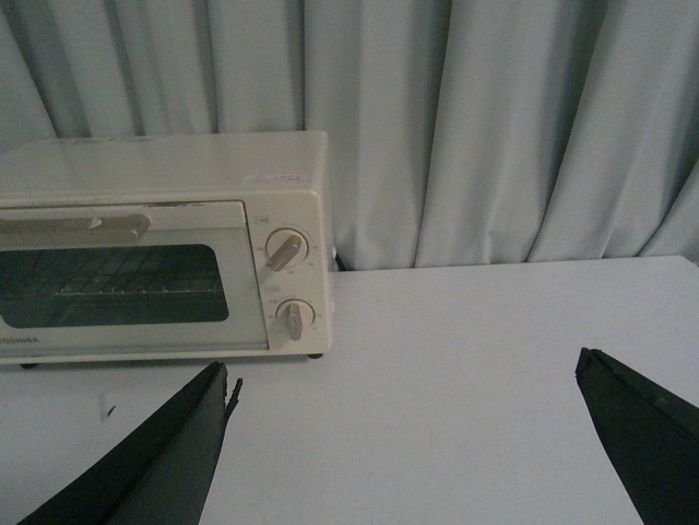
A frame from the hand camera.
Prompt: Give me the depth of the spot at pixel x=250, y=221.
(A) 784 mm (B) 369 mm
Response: (B)

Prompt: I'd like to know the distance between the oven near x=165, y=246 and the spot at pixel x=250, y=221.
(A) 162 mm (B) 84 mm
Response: (B)

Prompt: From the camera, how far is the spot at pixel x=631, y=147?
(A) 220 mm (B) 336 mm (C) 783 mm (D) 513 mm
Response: (D)

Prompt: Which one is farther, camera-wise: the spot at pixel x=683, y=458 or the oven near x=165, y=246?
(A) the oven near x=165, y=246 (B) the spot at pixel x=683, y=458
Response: (A)

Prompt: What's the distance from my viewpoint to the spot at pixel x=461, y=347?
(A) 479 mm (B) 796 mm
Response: (A)

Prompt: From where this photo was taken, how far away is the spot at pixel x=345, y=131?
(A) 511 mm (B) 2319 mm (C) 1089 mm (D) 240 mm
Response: (A)

